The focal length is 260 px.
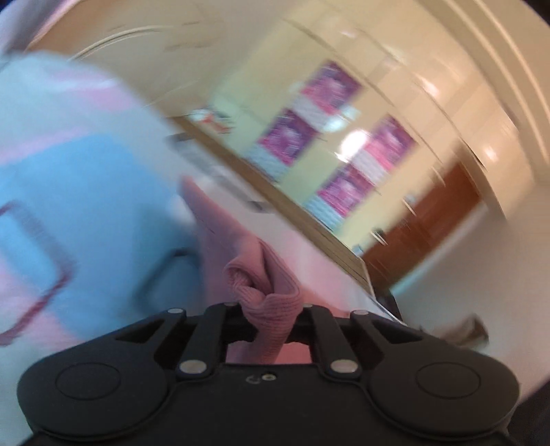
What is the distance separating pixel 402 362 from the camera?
0.194 feet

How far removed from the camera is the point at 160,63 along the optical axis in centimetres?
98.9

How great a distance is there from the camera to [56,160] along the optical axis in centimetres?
20.4

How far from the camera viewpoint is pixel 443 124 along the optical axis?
197.3 cm

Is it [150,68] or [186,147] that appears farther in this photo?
[150,68]

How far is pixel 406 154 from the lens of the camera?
220.6 centimetres

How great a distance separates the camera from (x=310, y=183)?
247.0cm

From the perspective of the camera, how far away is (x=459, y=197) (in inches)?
105.18

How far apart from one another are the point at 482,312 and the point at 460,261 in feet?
2.81

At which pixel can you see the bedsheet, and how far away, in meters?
(86, 189), 0.219 meters

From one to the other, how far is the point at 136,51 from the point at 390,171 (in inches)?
92.67

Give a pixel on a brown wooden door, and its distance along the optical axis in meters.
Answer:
(429,219), 2.880 meters

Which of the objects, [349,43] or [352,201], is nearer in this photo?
[349,43]

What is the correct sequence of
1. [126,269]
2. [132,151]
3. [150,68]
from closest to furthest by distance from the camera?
[126,269] → [132,151] → [150,68]

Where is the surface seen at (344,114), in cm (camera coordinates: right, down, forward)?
(70.2, -112.6, 213.8)

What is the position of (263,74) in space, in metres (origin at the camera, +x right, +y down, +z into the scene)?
(-0.060, -1.494, 2.049)

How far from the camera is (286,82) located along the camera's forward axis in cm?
206.7

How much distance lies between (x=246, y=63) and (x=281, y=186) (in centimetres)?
127.6

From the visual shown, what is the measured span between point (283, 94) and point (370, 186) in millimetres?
1235
